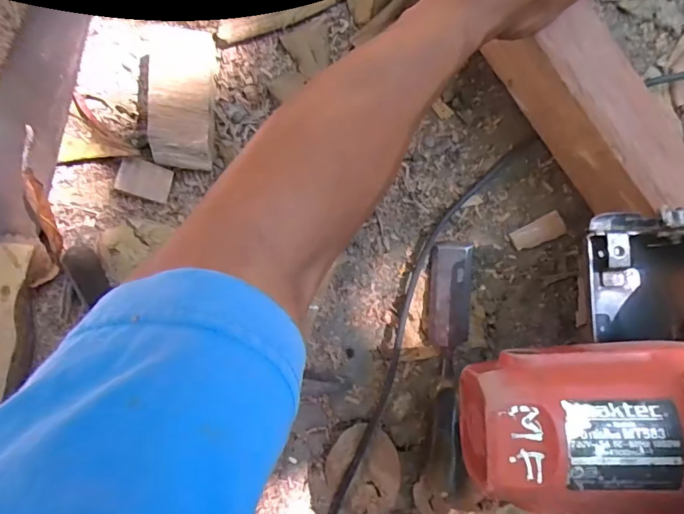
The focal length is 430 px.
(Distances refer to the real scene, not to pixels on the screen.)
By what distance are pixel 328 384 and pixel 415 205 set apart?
190 millimetres

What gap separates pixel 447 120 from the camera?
0.41 metres

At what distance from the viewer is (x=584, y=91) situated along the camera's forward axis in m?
0.31

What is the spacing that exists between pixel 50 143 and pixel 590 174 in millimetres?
479

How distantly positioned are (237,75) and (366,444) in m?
0.38

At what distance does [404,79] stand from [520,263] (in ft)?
0.84

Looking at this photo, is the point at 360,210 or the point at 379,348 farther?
the point at 379,348

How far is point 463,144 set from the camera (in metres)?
0.41

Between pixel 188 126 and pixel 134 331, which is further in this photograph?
pixel 188 126

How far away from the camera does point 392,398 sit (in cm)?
42.8

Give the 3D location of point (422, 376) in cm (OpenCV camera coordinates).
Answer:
(8.1, 12.0, 43.1)

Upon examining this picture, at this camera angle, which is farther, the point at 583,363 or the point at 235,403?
the point at 583,363

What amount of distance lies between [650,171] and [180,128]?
14.75 inches

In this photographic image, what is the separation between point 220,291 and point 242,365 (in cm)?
2.6

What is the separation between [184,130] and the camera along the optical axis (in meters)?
0.37

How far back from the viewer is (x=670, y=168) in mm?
319

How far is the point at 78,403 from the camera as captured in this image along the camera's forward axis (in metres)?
0.11

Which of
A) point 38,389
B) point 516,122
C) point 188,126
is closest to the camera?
point 38,389

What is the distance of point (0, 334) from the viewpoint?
394mm

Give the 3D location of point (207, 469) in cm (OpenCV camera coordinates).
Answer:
(-3.6, 5.8, 11.6)

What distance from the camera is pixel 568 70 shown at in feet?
1.03

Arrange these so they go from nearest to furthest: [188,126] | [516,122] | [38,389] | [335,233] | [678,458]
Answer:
[38,389] → [335,233] → [678,458] → [188,126] → [516,122]

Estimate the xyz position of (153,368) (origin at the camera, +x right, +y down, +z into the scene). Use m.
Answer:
(-0.053, 0.032, 0.121)
